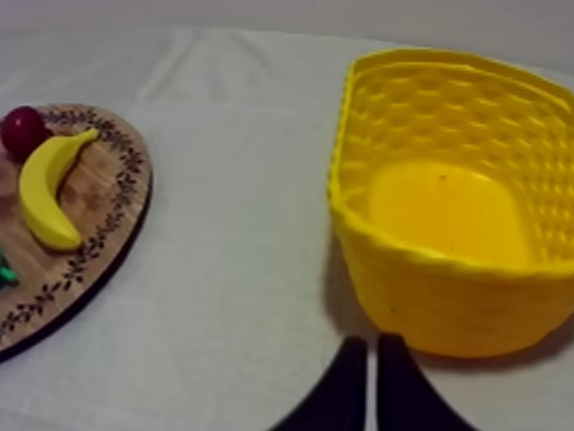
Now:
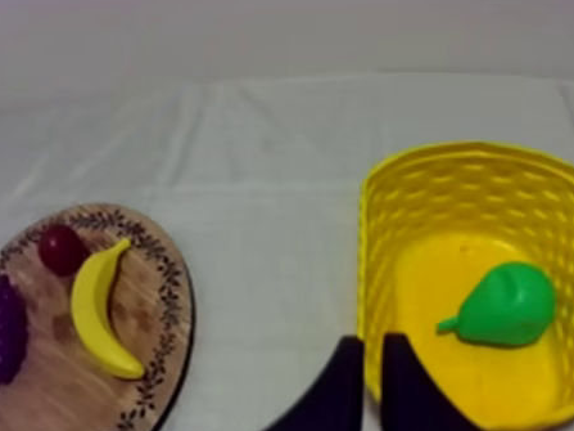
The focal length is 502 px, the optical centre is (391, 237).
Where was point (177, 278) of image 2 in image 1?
[139, 166]
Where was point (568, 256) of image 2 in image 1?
[553, 180]
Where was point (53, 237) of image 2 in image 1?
[19, 117]
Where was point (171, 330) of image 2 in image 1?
[121, 209]
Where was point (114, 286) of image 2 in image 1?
[70, 172]
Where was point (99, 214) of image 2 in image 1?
[71, 112]
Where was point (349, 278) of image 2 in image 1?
[320, 187]
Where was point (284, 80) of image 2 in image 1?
[276, 34]
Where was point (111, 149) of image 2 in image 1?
[95, 68]
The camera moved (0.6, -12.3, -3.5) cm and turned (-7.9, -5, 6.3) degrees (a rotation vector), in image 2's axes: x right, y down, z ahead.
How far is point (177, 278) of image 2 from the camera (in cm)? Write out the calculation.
In image 1: (139, 166)
Lens distortion: too large to triangulate
Depth by eye ≈ 40.7 cm
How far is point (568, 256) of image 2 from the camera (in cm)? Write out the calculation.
In image 1: (553, 180)
Lens distortion: too large to triangulate
Depth by eye ≈ 38.1 cm
